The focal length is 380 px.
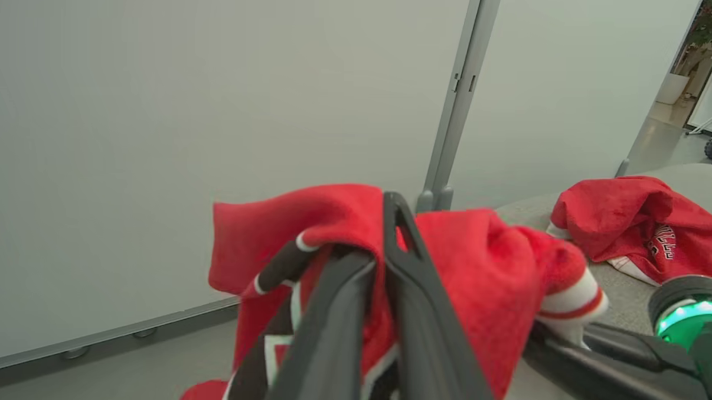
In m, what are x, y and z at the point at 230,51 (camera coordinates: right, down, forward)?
(-0.163, -0.195, 0.484)

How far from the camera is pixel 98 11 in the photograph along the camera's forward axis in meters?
0.393

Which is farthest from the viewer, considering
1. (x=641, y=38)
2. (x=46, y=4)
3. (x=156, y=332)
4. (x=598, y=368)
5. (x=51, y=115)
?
(x=641, y=38)

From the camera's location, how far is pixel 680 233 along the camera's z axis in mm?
431

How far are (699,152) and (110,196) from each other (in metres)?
3.916

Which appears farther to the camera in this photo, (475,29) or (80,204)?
(475,29)

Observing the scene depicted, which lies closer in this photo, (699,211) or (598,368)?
(598,368)

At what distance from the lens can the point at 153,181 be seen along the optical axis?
517 millimetres

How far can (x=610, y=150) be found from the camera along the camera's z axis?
1.245m

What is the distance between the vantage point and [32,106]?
0.406 meters

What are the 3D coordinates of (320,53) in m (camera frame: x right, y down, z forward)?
(-0.051, -0.220, 0.549)

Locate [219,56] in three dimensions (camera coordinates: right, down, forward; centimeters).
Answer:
(-17.5, -18.7, 48.0)

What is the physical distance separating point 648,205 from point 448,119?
1.370ft

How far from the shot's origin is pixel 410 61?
2.117ft

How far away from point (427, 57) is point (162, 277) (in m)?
0.579

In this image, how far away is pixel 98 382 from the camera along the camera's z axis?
59.7cm

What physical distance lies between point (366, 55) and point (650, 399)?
0.566m

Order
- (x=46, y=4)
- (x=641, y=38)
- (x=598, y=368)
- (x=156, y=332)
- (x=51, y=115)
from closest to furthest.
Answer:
1. (x=598, y=368)
2. (x=46, y=4)
3. (x=51, y=115)
4. (x=156, y=332)
5. (x=641, y=38)

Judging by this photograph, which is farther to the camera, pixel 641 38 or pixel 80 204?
pixel 641 38

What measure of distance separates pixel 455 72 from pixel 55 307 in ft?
2.500

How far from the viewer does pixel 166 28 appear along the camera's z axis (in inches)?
17.09

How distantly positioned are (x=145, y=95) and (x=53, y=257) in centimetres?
25.0

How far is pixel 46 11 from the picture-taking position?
370 millimetres
